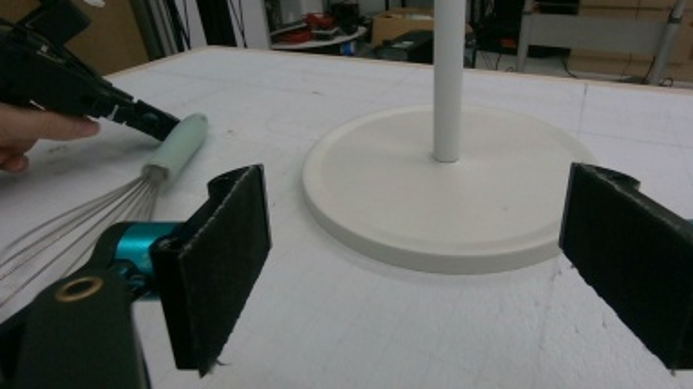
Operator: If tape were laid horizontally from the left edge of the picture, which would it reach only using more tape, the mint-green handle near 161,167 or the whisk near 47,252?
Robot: The mint-green handle
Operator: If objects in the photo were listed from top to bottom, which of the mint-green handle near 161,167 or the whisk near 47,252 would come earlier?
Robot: The mint-green handle
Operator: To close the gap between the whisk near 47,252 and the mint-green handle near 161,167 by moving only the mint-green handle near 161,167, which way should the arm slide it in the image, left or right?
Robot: Left
